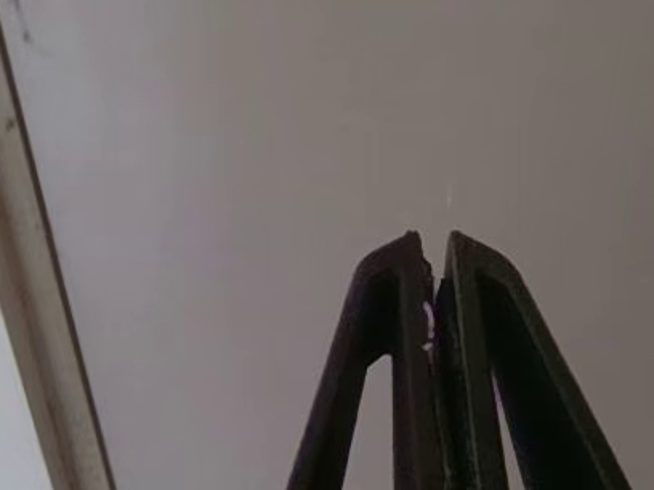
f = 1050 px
(1) Let me know the depth of the spot at pixel <72, 207>.
Solution: About 26.7 in.
(2) So how far away from us is the spot at pixel <589, 108> in this picture?
Solution: About 24.9 in.
(3) What's the camera's distance to the spot at pixel <629, 15>?
Solution: About 23.7 in.
(4) Tell me the distance from the viewpoint to the spot at pixel <246, 207>.
Solution: About 26.5 in.
(5) Estimate the distance that separates the spot at pixel <72, 207> and the spot at pixel <124, 186>.
Solution: About 1.5 in.
(6) What's the range from the camera to the spot at pixel <494, 223>?
Solution: About 26.4 in.
